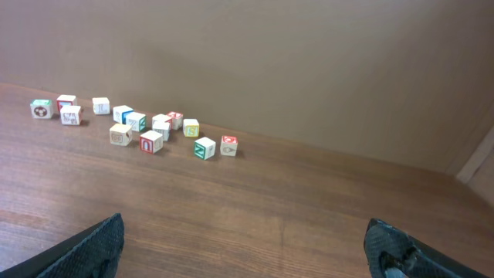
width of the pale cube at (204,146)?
Approximately 3.8 cm.

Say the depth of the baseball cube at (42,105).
I'd estimate 49.1 cm.

